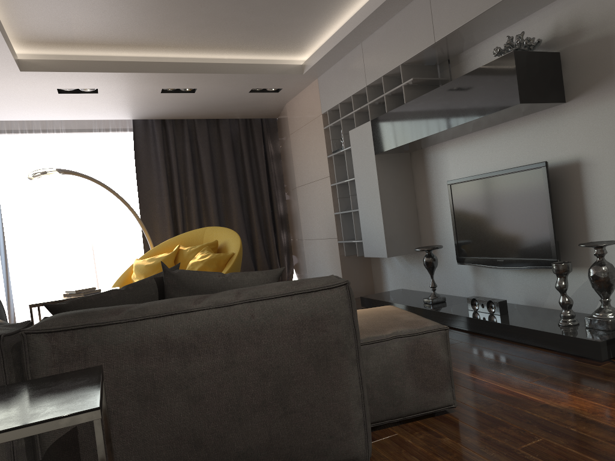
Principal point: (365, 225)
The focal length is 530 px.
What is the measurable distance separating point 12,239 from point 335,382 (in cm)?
627

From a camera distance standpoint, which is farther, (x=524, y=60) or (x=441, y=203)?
(x=441, y=203)

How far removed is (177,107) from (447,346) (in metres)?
5.30

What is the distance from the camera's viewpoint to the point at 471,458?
1864mm

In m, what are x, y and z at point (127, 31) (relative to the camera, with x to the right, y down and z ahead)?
(-2.00, -1.63, 4.44)

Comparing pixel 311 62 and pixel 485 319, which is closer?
pixel 485 319

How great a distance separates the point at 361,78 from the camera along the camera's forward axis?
495cm

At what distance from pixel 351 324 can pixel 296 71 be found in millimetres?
4339

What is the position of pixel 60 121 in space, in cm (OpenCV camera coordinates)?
(-392, -133, 679)

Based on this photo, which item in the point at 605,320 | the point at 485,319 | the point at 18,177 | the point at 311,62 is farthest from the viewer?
the point at 18,177

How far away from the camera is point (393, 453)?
198 cm

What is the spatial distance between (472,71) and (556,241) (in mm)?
1244

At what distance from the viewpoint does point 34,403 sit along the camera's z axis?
47.3 inches

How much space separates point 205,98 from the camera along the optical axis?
618 cm

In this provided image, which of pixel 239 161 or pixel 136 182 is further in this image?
pixel 239 161

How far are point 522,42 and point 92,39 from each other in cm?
356

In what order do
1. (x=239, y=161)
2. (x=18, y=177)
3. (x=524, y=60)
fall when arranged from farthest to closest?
(x=239, y=161), (x=18, y=177), (x=524, y=60)

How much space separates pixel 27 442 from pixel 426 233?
3.76 metres

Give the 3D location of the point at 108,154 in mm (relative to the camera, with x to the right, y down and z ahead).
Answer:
(-3445, -948, 7079)

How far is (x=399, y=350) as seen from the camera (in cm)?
221

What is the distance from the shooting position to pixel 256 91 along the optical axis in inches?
244

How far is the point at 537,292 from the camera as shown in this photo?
148 inches

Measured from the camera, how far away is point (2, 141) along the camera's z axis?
6.47 metres
